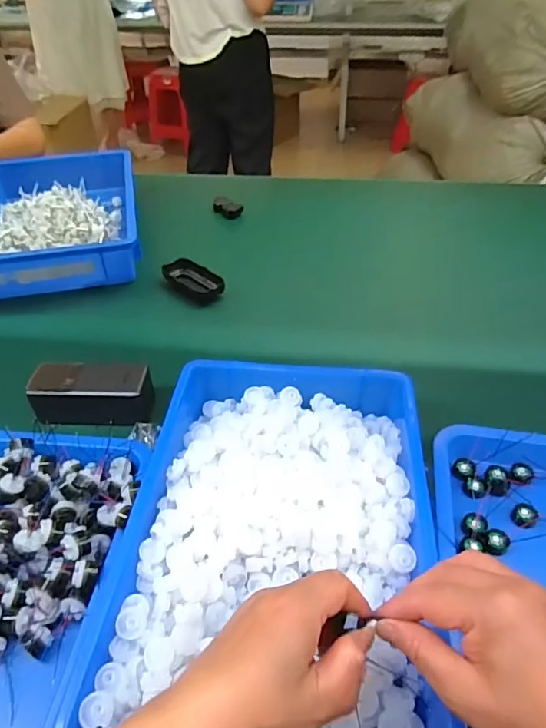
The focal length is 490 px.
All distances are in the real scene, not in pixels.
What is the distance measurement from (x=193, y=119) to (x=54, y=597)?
2.11 metres

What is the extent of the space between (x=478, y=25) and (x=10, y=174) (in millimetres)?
1873

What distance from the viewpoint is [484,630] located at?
23.2 cm

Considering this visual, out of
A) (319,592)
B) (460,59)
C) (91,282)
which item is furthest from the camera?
(460,59)

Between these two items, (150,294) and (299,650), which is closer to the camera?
(299,650)

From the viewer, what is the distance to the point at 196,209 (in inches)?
40.46

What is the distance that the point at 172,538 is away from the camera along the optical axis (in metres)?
0.40

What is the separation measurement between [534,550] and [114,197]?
0.98m

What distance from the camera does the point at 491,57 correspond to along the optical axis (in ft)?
6.23

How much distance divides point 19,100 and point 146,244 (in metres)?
0.79

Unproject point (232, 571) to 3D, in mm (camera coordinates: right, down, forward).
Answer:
(-33, 171, 392)

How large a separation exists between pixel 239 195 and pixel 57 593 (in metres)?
0.89

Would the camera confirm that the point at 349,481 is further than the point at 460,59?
No

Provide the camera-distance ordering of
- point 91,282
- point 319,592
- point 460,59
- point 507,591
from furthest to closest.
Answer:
point 460,59 → point 91,282 → point 319,592 → point 507,591

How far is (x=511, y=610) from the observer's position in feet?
0.76

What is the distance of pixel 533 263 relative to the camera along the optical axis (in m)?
0.96

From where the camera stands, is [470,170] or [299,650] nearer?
[299,650]

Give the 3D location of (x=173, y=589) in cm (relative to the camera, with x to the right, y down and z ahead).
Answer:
(-7.6, 17.3, 36.5)

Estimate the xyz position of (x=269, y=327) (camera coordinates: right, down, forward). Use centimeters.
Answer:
(-0.5, -5.5, 76.1)

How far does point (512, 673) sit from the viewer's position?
8.69 inches

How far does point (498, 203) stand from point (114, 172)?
0.80m

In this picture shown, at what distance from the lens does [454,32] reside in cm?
232.2

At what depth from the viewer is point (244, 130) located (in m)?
2.14
